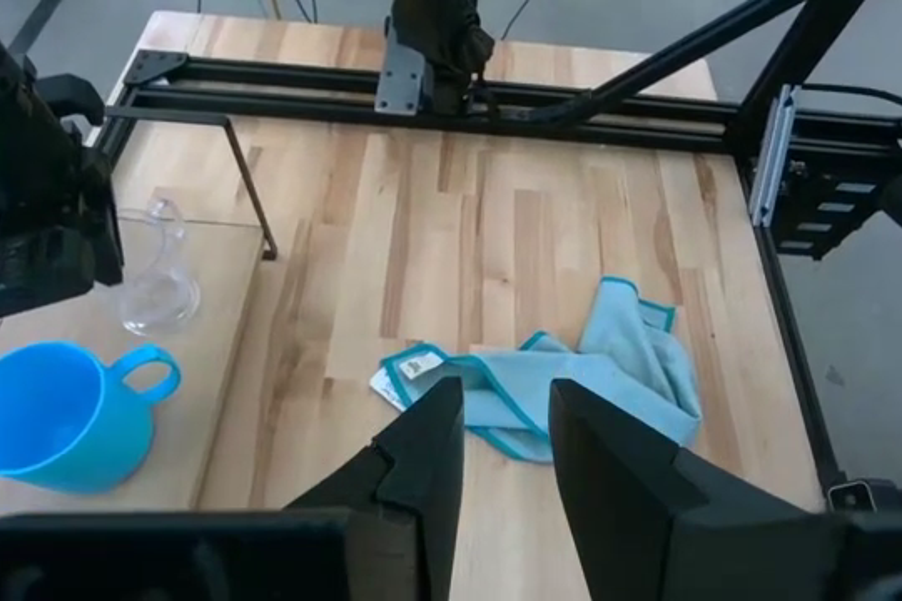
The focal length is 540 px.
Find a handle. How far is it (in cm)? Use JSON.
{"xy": [147, 353], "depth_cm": 37.9}
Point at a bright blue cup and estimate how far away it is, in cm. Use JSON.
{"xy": [50, 428], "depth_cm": 39.2}
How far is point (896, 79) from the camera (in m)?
2.132
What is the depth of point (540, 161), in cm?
70.2
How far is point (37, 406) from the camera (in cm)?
38.0
